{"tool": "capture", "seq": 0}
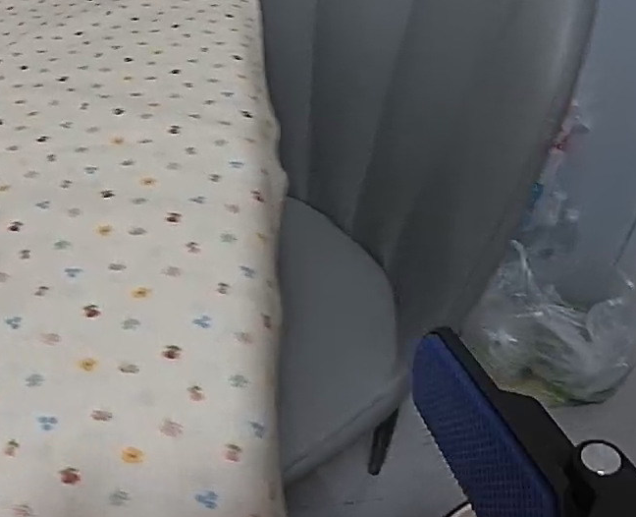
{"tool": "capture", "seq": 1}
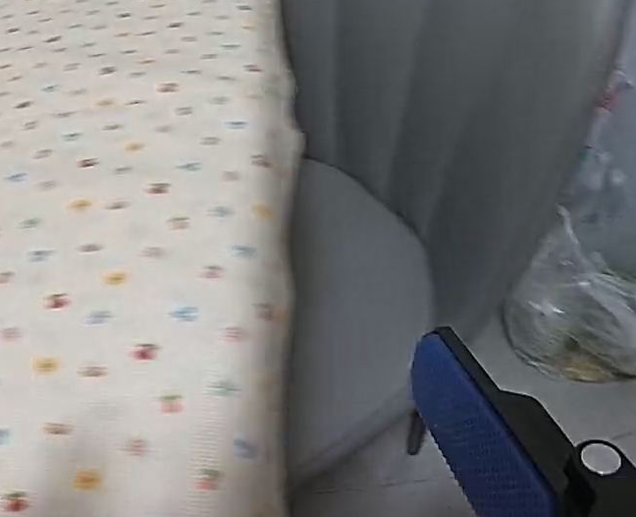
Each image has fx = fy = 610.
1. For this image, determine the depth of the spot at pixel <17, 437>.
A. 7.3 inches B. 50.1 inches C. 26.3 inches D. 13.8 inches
A
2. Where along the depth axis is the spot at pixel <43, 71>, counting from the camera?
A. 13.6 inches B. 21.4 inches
A
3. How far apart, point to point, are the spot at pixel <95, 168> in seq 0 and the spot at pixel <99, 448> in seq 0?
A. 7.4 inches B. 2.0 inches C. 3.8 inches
A
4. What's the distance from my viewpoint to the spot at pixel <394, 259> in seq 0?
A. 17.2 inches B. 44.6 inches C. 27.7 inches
C
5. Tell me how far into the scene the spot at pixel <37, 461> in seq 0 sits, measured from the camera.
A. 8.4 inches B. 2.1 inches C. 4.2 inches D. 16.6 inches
A
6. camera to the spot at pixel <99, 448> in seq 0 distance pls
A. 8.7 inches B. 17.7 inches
A
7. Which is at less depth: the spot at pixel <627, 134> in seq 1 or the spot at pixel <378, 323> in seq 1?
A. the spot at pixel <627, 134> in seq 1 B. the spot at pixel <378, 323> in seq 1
B
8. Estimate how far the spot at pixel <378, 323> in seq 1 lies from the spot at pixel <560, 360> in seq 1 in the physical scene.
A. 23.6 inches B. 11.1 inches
A
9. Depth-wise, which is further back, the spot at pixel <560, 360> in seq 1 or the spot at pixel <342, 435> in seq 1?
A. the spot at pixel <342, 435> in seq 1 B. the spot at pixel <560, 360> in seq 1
B
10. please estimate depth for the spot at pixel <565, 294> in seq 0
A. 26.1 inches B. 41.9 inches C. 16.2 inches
B
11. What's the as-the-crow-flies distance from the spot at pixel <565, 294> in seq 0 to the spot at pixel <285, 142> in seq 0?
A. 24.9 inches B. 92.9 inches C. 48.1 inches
A
